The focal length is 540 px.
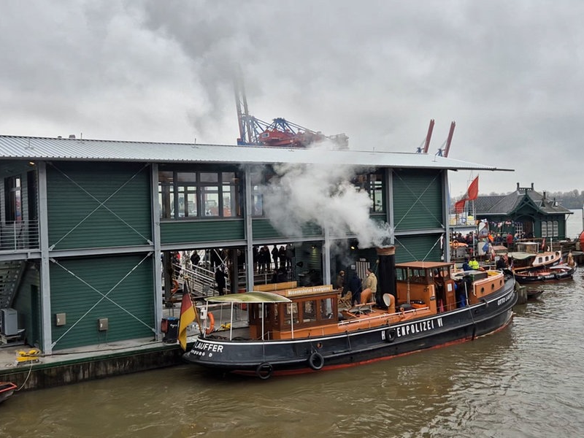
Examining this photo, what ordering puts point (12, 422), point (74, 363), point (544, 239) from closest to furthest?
point (12, 422)
point (74, 363)
point (544, 239)

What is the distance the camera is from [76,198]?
1630cm

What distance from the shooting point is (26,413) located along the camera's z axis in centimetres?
1314

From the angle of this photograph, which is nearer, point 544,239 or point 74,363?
point 74,363

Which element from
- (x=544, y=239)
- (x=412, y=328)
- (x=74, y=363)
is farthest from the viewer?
(x=544, y=239)

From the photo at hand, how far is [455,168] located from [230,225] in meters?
10.2

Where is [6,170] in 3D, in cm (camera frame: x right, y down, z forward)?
(-959, -163, 1836)

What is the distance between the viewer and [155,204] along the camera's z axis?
17218 mm

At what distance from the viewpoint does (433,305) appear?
1890 centimetres

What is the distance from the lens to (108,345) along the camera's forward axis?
16379 mm

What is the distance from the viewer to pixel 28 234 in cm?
1591

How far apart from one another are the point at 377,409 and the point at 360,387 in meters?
1.46

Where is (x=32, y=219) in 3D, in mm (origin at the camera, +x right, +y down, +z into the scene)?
(-7841, 11, 16481)

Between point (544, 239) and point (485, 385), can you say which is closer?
point (485, 385)

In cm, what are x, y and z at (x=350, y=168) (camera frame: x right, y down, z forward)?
(227, -193, 2098)

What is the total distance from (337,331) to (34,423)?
8407mm

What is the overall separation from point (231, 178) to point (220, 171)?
524 millimetres

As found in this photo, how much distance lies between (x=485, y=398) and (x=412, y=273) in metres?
7.42

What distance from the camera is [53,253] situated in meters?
15.6

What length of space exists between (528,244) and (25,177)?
1397 inches

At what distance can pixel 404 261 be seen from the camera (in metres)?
22.8

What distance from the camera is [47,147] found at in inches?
658
